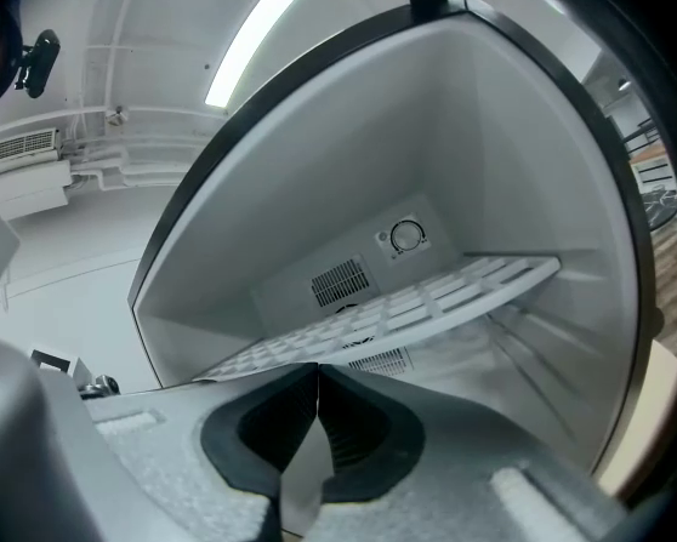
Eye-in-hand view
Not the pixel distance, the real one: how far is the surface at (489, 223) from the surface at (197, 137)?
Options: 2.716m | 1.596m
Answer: 2.716m
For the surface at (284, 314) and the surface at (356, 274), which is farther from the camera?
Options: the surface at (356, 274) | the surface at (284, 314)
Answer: the surface at (284, 314)
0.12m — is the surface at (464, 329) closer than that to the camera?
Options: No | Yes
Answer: No
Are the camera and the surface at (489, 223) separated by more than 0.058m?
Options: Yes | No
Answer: Yes
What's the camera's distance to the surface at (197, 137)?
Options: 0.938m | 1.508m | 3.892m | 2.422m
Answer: 1.508m
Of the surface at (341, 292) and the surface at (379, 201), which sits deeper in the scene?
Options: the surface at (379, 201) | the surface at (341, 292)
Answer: the surface at (341, 292)
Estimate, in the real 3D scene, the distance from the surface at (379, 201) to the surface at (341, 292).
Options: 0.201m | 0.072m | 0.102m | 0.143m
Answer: 0.143m
